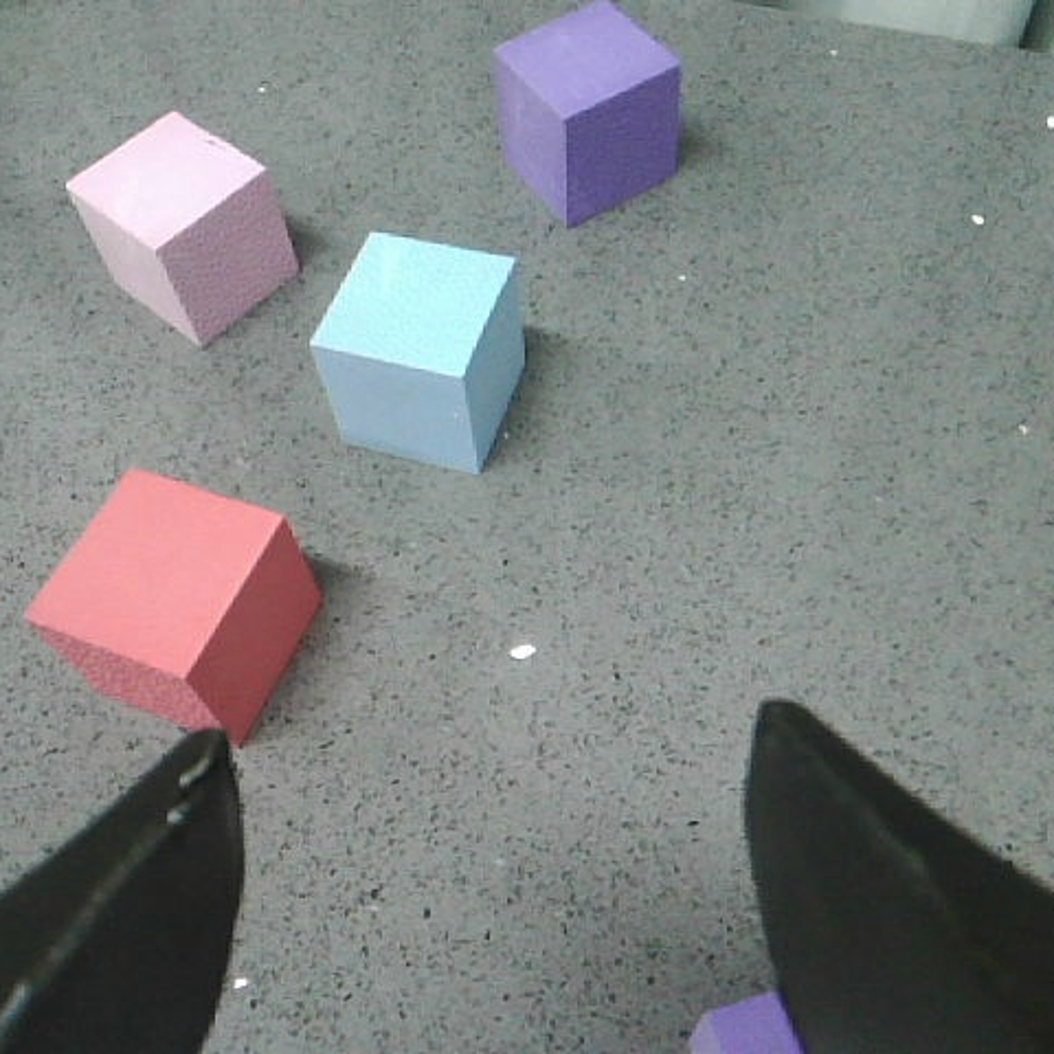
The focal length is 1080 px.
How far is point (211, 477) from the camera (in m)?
0.437
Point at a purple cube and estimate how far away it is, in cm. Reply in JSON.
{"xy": [589, 86], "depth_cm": 45.8}
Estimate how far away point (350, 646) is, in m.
0.391
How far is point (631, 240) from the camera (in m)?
0.490
